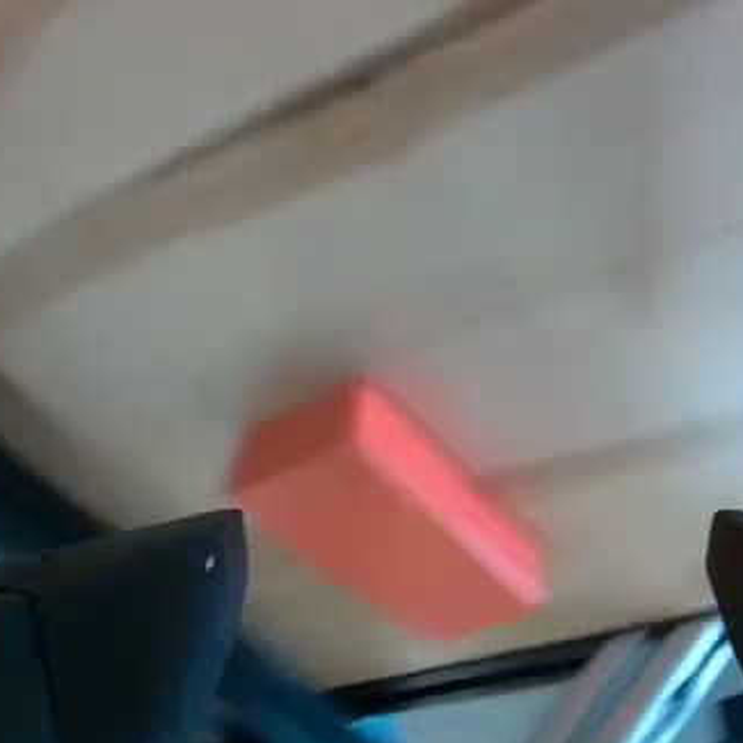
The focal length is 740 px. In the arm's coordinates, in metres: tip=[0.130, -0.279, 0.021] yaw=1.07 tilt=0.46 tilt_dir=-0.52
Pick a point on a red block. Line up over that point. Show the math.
Red block: at (353, 490)
Where the gripper would land: (472, 382)
Gap right in the image ≈ -0.023 m
Gap up in the image ≈ -0.019 m
Image right, in the arm's axes = (cos(yaw), sin(yaw)) = (cos(1.07), sin(1.07)) = (0.480, 0.877)
Image up, in the arm's axes = (-sin(yaw), cos(yaw)) = (-0.877, 0.480)
Move = gap right × image right + gap up × image up = -0.023 × (0.480, 0.877) + (-0.019) × (-0.877, 0.480) = (0.006, -0.029) m
Goal = tip + move = (0.130, -0.279) + (0.006, -0.029) = (0.136, -0.308) m
Distance to move = √(0.006² + (-0.029)²) = 0.030 m
Lined up already (within 0.02 m)? 0.030 ≥ 0.02, so no
